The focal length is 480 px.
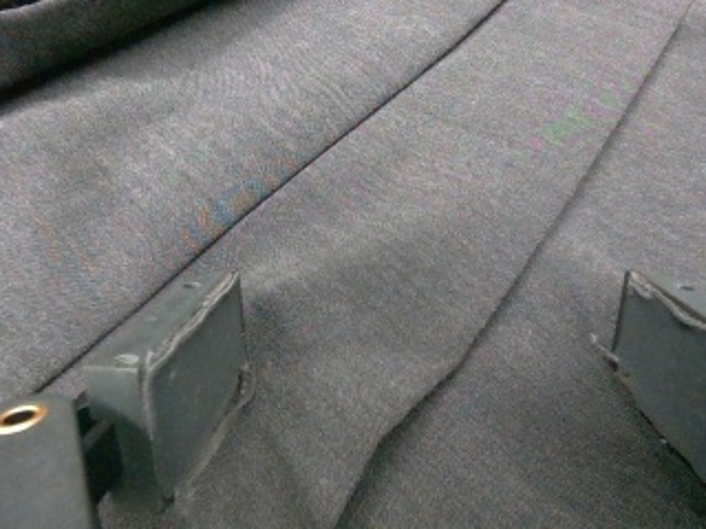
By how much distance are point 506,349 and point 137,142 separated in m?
0.113

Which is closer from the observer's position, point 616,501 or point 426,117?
point 616,501

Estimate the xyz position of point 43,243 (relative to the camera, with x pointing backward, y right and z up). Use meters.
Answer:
(-0.123, -0.076, 0.005)

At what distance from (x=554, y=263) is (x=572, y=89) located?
0.061m

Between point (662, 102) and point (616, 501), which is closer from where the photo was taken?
point (616, 501)

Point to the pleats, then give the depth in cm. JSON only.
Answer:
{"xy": [415, 221], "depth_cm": 12.0}

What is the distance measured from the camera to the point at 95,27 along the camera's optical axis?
150 millimetres

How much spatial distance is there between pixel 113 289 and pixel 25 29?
8.3cm

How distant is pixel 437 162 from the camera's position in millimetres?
129

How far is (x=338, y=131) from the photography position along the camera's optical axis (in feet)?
0.447

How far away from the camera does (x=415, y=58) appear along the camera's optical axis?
0.149 m

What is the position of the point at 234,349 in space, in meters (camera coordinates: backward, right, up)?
(-0.086, -0.021, -0.015)

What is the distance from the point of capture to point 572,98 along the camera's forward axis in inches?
5.39

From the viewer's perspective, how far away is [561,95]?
0.452 feet

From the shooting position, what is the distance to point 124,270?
0.119 m

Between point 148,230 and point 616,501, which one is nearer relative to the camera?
point 616,501

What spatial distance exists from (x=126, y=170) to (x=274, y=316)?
61mm

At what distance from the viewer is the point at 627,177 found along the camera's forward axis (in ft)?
0.400
